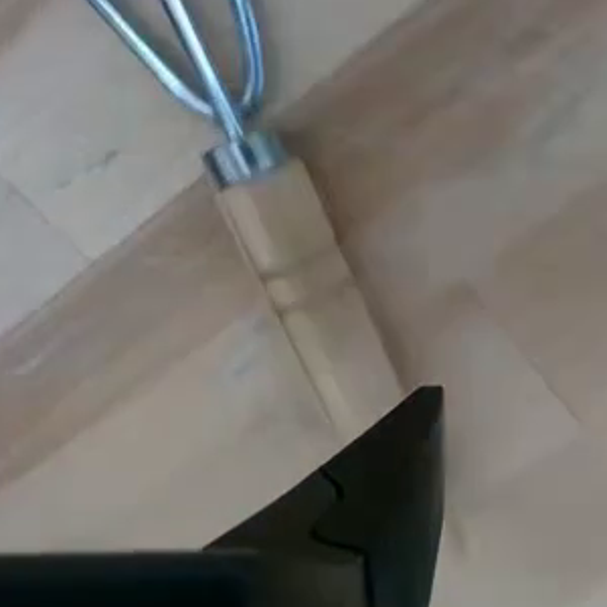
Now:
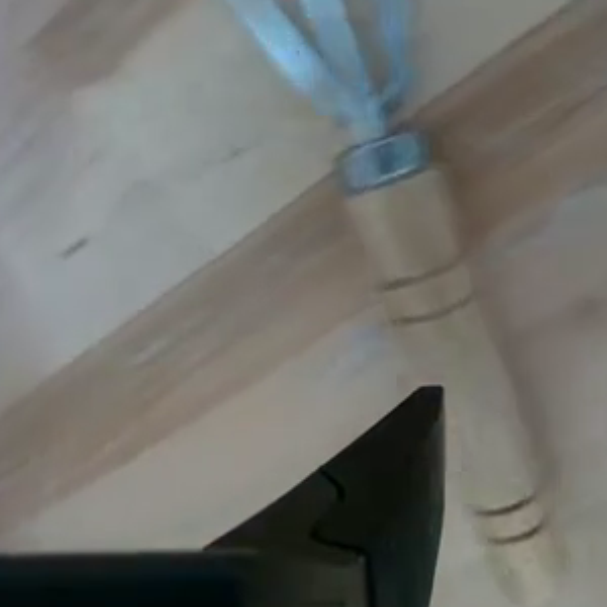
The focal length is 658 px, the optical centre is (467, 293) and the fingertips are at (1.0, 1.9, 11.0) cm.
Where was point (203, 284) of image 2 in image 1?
[83, 290]
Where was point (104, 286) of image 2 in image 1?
out of view
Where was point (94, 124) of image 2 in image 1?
out of view
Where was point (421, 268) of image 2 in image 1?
[292, 259]
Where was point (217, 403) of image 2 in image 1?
[111, 410]
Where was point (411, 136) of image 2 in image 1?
[273, 133]
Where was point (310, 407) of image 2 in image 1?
[206, 407]
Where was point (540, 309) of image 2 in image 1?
[417, 297]
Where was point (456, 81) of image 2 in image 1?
[315, 83]
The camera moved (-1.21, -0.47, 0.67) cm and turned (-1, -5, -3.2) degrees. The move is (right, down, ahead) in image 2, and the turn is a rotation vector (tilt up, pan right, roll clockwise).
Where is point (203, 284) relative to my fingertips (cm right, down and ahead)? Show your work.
Same point in image 1: (83, 290)
Lens distortion: small
With the camera's turn undone = (83, 290) rotated by (1, 5, 3.2) degrees = (157, 260)
Shift in x = 157 − 203 = -46 px
Pixels from centre = 157 − 467 = -310 px
Depth = (focal length × move right − pixels from centre × move ahead) ÷ shift = (658 × (-1.21) − (-310) × 0.67) ÷ (-46) = (-796.18 − (-207.7)) ÷ (-46) = -588.48 ÷ (-46) = 12.8 cm
Right of the camera = (x − centre x) × depth ÷ focal length = (203 − 467) × 12.8 ÷ 658 = -5.1 cm
Down from the camera = (y − centre y) × depth ÷ focal length = (284 − 293) × 12.8 ÷ 658 = -0.2 cm
Offset = (right, down, depth) − fingertips = (-5.1, -0.2, 12.8) − (1.0, 1.9, 11.0) = (-6.1, -2.1, 1.8) cm
Between the fingers? no
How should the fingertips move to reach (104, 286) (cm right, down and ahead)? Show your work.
Same point in image 1: out of view, so can't triangulate
Depth by eye ≈ 12.2 cm
Right of the camera = (x − centre x) × depth ÷ focal length = (104 − 467) × 12.2 ÷ 658 = -6.7 cm
Down from the camera = (y − centre y) × depth ÷ focal length = (286 − 293) × 12.2 ÷ 658 = -0.1 cm
Offset = (right, down, depth) − fingertips = (-6.7, -0.1, 12.2) − (1.0, 1.9, 11.0) = (-7.7, -2.0, 1.2) cm
Between the fingers? no
